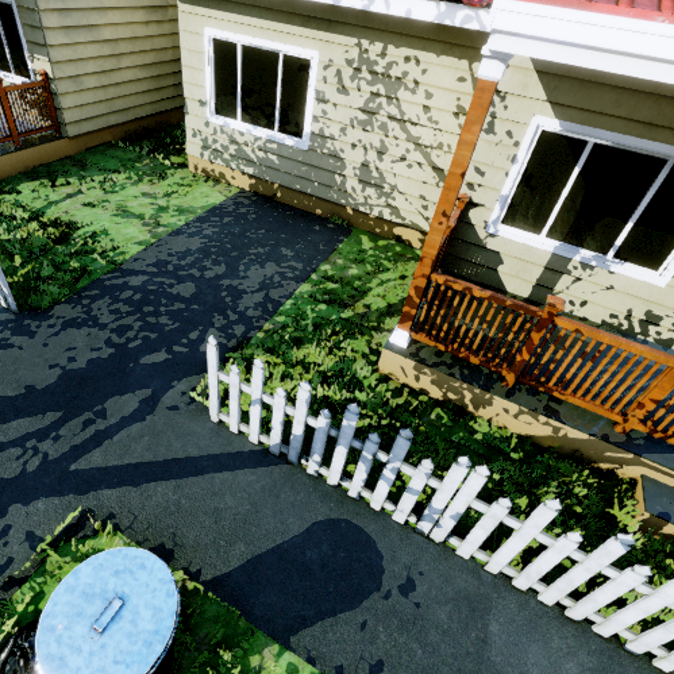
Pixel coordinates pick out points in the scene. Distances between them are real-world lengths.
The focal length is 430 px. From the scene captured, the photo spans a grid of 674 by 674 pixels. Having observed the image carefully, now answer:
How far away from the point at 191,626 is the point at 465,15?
6239mm

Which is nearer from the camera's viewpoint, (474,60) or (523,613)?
(523,613)

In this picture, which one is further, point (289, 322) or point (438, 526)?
point (289, 322)

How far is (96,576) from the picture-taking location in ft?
7.59

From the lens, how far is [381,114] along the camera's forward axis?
604cm

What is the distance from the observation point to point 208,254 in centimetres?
612

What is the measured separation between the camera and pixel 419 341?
486 centimetres

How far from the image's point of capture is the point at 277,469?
399cm

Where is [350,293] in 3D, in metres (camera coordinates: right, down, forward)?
(0.17, -0.61, 5.96)

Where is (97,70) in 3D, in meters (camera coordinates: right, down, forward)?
(-4.53, -5.04, 7.56)

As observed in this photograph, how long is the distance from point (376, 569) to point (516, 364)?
227 cm

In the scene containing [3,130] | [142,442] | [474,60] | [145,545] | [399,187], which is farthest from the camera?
[3,130]

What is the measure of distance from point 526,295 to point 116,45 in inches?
339

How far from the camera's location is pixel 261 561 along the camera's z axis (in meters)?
3.41

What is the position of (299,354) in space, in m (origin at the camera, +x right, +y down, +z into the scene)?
(-0.45, 0.19, 4.97)

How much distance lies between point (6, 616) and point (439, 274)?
4247 millimetres

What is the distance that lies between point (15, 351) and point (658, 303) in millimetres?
7209

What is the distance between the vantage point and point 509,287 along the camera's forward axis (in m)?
5.85

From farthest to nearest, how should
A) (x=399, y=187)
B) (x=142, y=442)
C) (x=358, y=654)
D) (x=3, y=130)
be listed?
(x=3, y=130)
(x=399, y=187)
(x=142, y=442)
(x=358, y=654)

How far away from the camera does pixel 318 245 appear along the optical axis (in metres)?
6.73

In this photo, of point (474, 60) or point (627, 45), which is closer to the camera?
point (627, 45)

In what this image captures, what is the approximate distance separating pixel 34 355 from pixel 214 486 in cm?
252

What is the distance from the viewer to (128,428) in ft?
13.2
